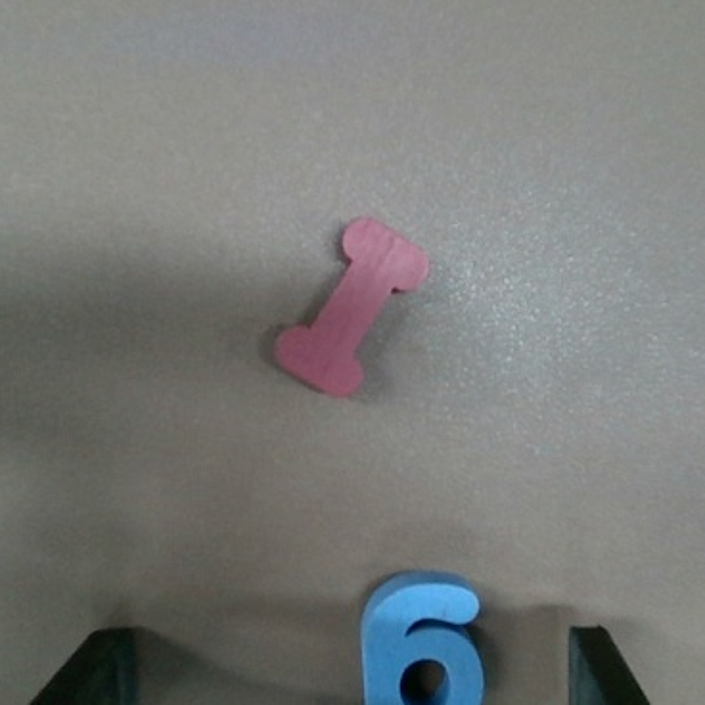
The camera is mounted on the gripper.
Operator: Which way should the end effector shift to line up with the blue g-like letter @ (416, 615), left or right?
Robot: right
